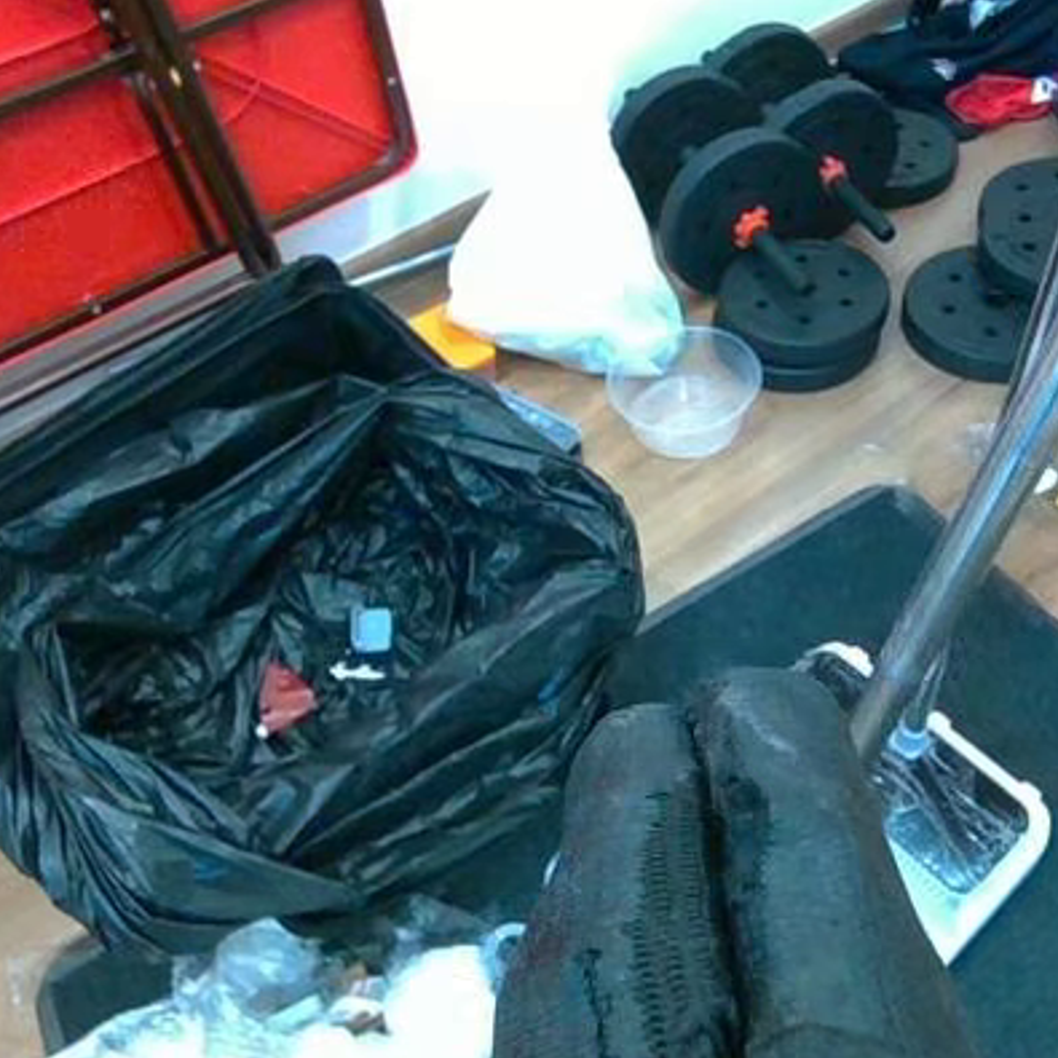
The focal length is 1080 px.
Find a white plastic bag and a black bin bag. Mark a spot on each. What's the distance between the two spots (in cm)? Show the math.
White plastic bag: pixel (555, 271), depth: about 112.6 cm
Black bin bag: pixel (204, 545), depth: about 84.1 cm
Offset across the image: about 38.2 cm
Depth offset = 112.6 - 84.1 = 28.5 cm
Distance = sqrt(offset across the image^2 + depth offset^2) = sqrt(38.2^2 + 28.5^2) = 47.7 cm
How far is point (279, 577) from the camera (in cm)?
89.9
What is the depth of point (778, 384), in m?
1.155
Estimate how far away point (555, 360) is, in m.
1.176
